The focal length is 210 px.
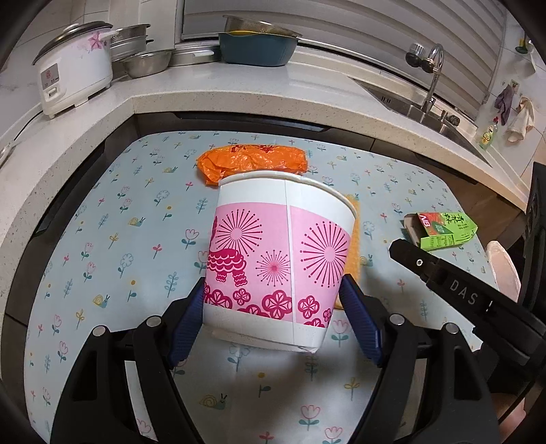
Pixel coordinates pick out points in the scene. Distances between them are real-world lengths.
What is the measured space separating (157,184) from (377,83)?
3.127 feet

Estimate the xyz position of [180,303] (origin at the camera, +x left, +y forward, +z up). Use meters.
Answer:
(0.044, 0.087, -0.038)

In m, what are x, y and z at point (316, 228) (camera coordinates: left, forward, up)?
(-0.022, 0.105, -0.004)

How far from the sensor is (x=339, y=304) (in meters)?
0.17

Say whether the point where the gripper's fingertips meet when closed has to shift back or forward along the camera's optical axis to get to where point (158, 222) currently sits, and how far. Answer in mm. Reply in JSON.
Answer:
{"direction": "forward", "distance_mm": 77}

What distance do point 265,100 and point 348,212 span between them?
29.0 centimetres

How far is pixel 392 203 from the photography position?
0.27m

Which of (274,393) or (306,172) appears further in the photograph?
(306,172)

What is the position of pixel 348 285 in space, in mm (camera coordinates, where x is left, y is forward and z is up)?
(-40, 105, -34)

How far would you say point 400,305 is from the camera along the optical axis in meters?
0.17

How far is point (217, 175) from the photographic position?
0.783 ft

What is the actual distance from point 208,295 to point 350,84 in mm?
699

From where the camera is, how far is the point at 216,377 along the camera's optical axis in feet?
0.40

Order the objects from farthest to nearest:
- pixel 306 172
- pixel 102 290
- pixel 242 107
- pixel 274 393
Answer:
1. pixel 242 107
2. pixel 306 172
3. pixel 102 290
4. pixel 274 393

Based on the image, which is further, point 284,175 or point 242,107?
point 242,107

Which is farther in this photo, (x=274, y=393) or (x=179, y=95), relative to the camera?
(x=179, y=95)

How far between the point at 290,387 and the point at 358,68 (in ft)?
3.31

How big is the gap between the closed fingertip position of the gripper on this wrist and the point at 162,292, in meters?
0.11

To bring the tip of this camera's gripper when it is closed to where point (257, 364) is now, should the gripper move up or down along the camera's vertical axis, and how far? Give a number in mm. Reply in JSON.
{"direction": "down", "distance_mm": 74}

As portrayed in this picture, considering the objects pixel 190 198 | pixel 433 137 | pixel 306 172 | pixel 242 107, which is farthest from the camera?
pixel 433 137

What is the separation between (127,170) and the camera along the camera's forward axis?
263 mm

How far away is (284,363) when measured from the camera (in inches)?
5.32

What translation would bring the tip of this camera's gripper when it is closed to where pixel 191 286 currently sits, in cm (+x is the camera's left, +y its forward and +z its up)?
(7.1, 3.8, -2.2)

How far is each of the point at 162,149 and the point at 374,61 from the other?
94.9 cm

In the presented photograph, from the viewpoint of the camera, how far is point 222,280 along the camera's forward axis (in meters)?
0.10

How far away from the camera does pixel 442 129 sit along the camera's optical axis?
0.68m

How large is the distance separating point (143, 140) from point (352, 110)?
1.297 ft
